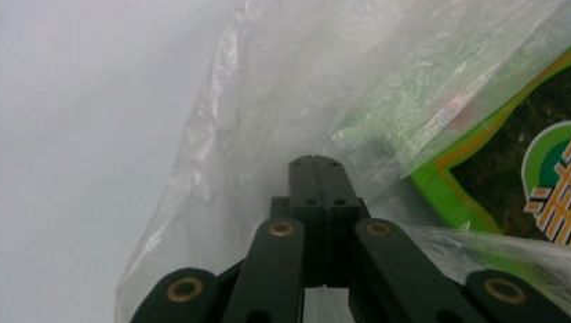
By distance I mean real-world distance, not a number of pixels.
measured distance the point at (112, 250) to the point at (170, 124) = 0.05 metres.
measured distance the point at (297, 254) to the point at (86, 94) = 0.12 metres.
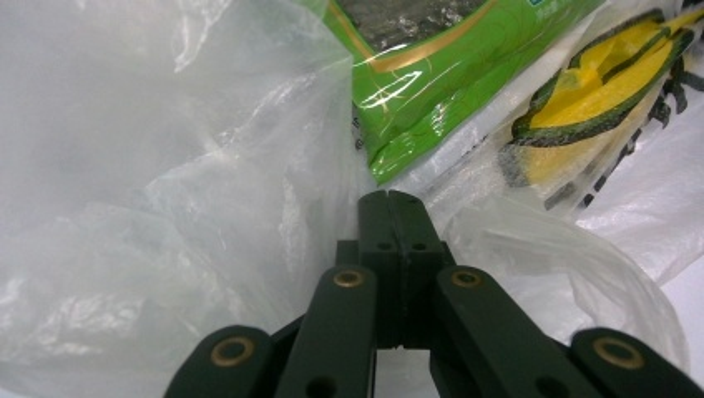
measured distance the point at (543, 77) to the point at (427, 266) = 0.08 metres.
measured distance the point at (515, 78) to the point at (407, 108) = 0.04 metres.
